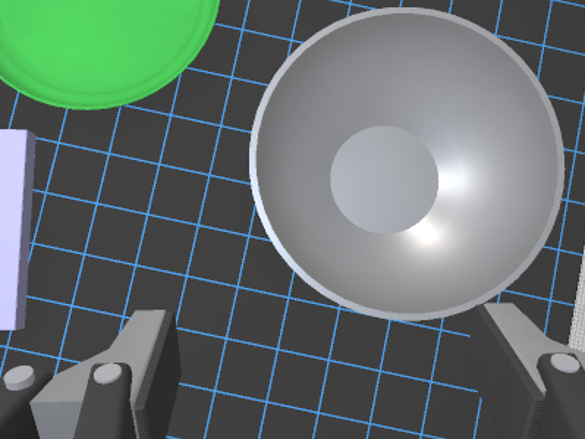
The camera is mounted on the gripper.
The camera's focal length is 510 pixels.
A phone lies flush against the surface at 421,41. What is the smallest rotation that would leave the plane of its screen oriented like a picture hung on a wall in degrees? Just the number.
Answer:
26
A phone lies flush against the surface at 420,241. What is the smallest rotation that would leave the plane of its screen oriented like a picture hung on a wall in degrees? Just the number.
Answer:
55
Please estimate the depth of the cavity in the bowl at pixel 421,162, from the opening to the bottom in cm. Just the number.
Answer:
6
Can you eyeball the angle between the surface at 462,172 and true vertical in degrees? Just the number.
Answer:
54
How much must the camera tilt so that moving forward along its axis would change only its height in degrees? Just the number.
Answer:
6
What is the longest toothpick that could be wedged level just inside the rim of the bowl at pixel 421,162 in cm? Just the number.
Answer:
17
